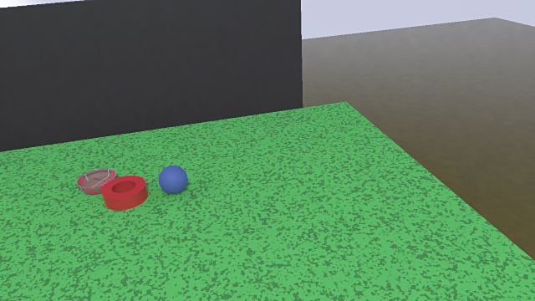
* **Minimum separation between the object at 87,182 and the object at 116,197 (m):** 0.004
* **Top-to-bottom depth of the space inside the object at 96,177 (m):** 0.011
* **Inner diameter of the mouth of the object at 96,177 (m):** 0.052
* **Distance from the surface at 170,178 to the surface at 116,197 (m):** 0.073
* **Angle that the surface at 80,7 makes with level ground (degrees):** 90
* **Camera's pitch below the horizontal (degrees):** 27
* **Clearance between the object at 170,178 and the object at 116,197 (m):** 0.018
